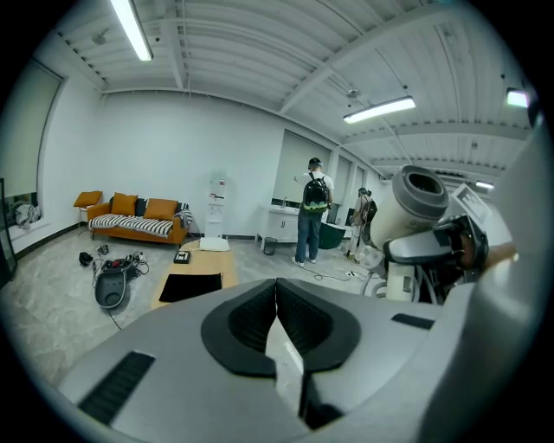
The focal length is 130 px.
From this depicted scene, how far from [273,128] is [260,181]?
1149 millimetres

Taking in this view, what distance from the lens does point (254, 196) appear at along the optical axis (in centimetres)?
253.5

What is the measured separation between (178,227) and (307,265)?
80.25 inches

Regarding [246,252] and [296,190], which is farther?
[296,190]

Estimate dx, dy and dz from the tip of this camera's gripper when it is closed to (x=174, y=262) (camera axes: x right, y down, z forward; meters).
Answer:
(-0.755, 0.277, 0.682)

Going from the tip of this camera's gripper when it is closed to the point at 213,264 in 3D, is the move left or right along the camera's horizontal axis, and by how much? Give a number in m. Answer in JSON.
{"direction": "left", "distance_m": 0.491}

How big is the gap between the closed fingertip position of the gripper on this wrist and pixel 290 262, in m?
2.082

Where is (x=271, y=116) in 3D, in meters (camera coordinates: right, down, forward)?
(-0.095, -2.091, 2.289)

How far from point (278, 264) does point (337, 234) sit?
1.737 meters

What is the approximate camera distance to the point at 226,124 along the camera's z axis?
200.5 centimetres

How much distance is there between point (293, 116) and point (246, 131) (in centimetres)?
104.2

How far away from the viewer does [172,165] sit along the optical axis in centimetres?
180.2

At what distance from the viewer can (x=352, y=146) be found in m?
3.168

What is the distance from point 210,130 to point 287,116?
4.940 ft

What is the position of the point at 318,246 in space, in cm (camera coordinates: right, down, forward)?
(100.6, 66.4, 293.9)

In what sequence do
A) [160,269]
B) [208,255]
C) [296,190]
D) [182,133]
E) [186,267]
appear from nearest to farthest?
1. [186,267]
2. [208,255]
3. [160,269]
4. [182,133]
5. [296,190]

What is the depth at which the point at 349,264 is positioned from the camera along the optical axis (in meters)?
2.303

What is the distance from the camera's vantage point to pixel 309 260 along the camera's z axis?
87.29 inches

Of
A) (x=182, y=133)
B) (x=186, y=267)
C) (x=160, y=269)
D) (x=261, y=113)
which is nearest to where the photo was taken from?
(x=186, y=267)

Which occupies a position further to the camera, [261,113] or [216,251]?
[261,113]

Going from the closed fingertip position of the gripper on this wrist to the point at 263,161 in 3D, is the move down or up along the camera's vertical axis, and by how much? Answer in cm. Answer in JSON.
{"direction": "up", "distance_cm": 117.2}

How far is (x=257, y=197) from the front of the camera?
8.408 feet

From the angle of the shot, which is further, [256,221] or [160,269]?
[256,221]

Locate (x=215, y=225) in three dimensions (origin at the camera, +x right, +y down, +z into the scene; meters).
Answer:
(-1.003, 0.124, 2.037)

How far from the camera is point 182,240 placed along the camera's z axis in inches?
66.89

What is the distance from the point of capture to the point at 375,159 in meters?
3.590

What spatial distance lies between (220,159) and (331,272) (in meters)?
2.707
